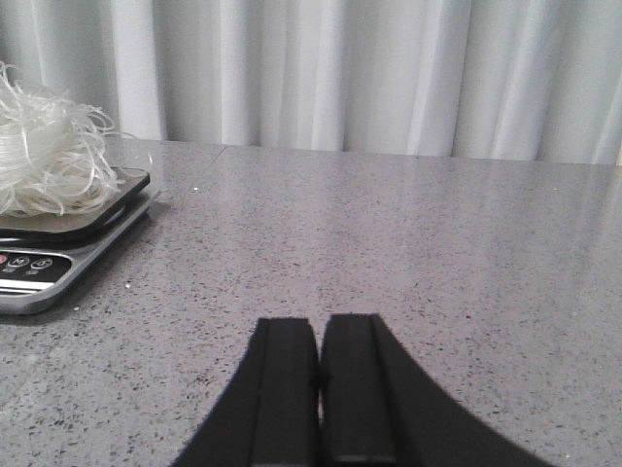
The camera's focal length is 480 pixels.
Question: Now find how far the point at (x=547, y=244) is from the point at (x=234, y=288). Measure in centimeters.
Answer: 27.8 centimeters

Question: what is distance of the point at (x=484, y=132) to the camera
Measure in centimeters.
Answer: 70.4 centimeters

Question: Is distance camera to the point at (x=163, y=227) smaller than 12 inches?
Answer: no

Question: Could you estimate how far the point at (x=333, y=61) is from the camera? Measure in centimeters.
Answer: 65.6 centimeters

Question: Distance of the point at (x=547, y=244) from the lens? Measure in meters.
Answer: 0.423 meters

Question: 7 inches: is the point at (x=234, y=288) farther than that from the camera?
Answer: yes

